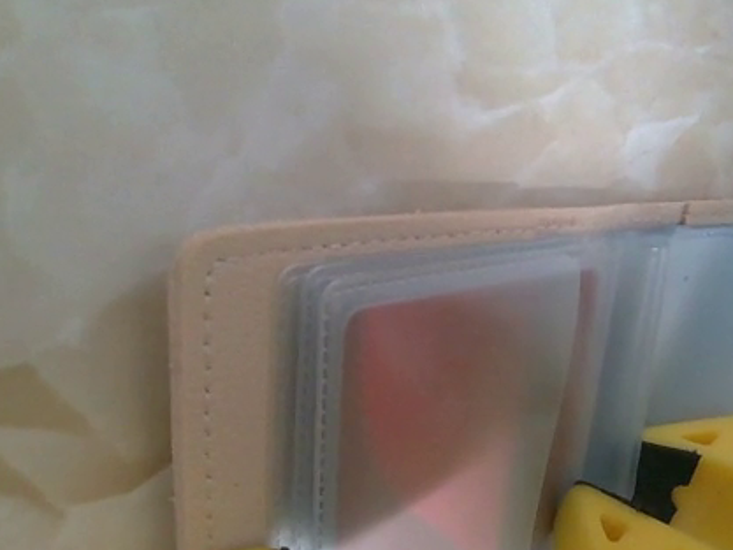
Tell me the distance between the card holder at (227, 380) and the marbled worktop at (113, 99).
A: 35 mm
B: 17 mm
A: 35 mm
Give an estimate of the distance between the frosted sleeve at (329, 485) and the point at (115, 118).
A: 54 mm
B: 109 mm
A: 54 mm
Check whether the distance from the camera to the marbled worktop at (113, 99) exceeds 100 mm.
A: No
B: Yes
A: No
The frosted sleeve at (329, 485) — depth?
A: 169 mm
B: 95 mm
B: 95 mm
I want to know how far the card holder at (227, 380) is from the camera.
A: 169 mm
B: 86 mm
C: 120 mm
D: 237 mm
B: 86 mm
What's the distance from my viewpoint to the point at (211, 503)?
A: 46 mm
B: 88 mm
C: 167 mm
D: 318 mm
B: 88 mm
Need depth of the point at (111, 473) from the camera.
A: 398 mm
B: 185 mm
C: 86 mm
C: 86 mm
